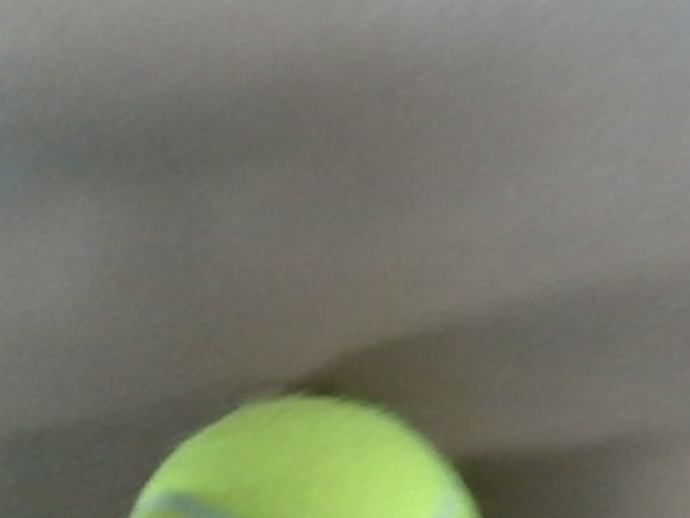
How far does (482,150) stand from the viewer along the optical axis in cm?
18.5

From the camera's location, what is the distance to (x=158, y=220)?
194 millimetres

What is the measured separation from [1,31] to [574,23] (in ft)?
0.355

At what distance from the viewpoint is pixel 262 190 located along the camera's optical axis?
191 millimetres

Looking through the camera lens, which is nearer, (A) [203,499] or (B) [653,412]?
(A) [203,499]

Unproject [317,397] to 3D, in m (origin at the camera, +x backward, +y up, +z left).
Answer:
(-0.202, -0.029, 0.005)

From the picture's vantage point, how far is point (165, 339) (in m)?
0.202

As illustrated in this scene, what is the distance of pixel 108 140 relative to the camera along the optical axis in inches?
7.51

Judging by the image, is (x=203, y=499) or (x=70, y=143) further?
(x=70, y=143)

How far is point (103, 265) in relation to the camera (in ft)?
0.650

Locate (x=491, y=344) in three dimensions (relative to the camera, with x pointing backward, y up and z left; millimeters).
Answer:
(-196, -17, -30)

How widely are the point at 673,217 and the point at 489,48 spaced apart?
4.9cm

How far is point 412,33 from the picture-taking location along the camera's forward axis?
0.590 ft

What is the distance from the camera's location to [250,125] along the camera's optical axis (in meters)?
0.187

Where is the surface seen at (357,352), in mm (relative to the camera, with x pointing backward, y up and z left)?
(-199, -19, -3)

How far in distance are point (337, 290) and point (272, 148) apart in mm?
31

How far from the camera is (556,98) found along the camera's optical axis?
0.181 metres

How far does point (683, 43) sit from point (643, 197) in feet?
0.099

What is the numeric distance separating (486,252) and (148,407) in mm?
78

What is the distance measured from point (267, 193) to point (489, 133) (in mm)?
45
